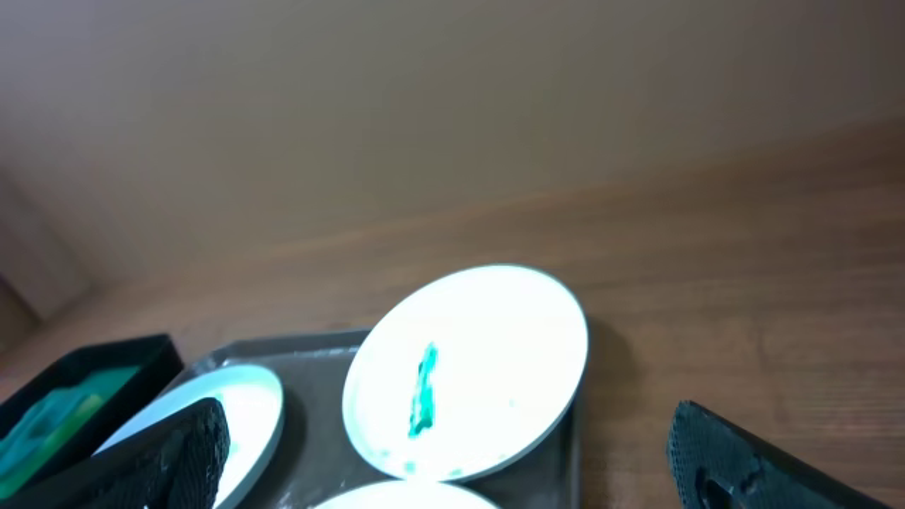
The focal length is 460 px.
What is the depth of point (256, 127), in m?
0.642
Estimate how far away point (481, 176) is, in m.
0.605
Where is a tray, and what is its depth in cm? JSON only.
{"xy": [316, 468], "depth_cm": 32.3}
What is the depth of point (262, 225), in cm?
73.6
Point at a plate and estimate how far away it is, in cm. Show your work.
Position in the image: (467, 369)
Edge pixels: (375, 466), (559, 282)
Apparent span = sqrt((559 - 375)^2 + (466 - 282)^2) = 260 px
Actual span: about 18.0 cm
Depth = focal length * actual span / apparent span = 460 * 18.0 / 260 = 31.8 cm
